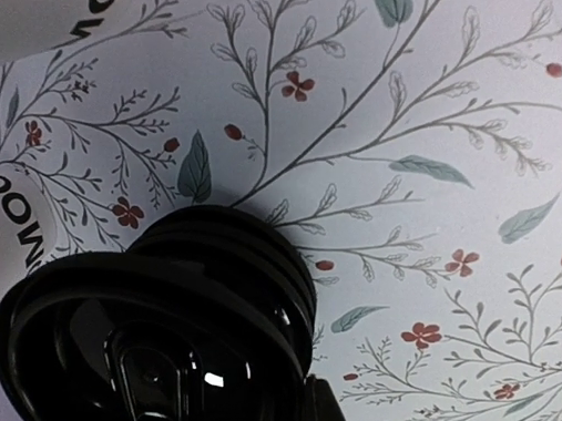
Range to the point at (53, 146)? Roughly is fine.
18 centimeters.
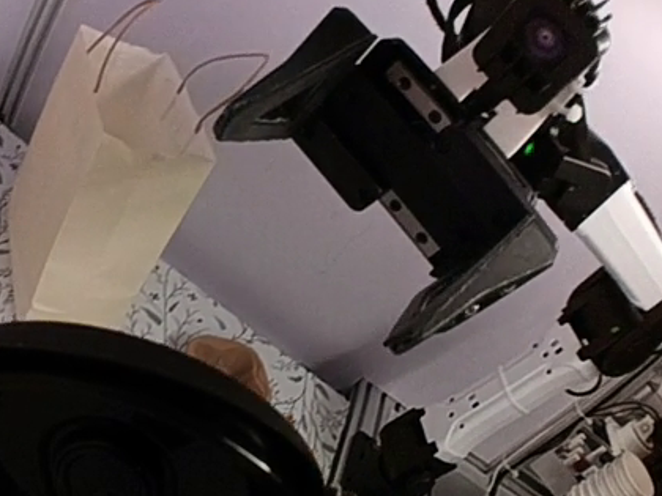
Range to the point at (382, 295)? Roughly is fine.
76 centimeters.
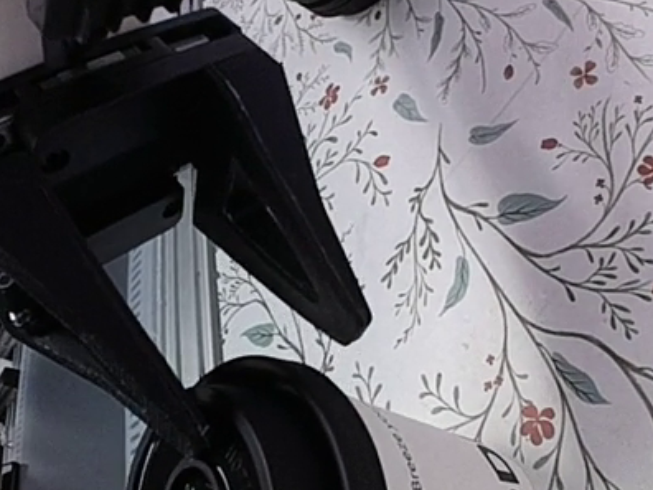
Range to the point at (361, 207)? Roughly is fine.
30 centimeters.
